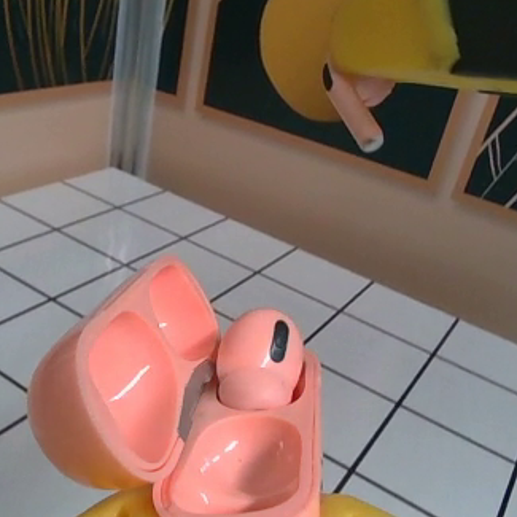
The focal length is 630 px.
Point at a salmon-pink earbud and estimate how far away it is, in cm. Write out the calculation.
Pixel: (258, 361)
Edges: (217, 359), (303, 359)
Span in the image = 303 − 217 = 86 px
True span ≈ 1.5 cm
Distance = focal length × true span ÷ span in the image = 630 × 1.5 ÷ 86 = 11.0 cm
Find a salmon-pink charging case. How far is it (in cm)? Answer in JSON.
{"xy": [237, 489], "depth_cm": 8.6}
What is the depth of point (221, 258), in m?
0.696
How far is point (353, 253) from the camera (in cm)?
78.2
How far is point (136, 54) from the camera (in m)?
0.826
